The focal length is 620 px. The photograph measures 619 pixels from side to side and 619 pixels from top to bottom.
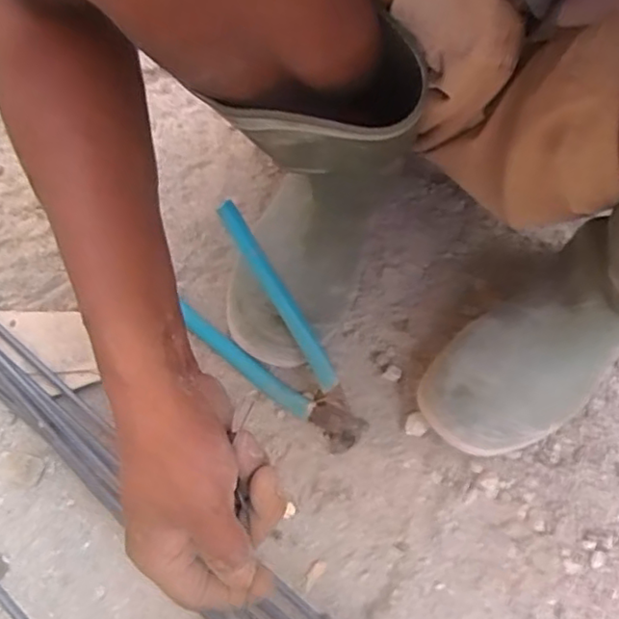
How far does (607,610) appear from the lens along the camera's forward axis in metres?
0.461

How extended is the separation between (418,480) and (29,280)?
0.366m

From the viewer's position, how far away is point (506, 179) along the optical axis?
426 millimetres

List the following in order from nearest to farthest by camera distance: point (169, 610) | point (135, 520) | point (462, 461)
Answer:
point (135, 520)
point (169, 610)
point (462, 461)

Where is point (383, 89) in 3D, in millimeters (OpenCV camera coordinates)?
(42, -130, 387)

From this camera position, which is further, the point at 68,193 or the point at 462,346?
the point at 462,346

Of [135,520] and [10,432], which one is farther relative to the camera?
[10,432]

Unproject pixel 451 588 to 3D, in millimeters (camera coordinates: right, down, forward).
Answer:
(101, 204, 456)

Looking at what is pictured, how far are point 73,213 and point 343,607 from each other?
0.326m

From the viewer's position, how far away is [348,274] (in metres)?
0.521

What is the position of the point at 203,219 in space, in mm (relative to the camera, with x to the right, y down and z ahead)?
(-100, -82, 575)

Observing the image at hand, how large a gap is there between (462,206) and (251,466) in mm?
402

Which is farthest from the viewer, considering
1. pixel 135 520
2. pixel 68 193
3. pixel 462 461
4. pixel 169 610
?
pixel 462 461

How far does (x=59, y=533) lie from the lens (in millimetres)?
432

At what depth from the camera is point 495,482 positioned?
492 mm

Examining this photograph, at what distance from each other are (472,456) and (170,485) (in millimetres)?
299

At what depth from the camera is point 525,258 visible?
23.61 inches

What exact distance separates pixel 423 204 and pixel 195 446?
1.344ft

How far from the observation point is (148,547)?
279 millimetres

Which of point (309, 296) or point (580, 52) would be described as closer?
point (580, 52)

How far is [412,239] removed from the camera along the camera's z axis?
0.604 m

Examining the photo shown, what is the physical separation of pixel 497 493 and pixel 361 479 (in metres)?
0.104

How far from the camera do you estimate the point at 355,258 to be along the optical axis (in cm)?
52.4
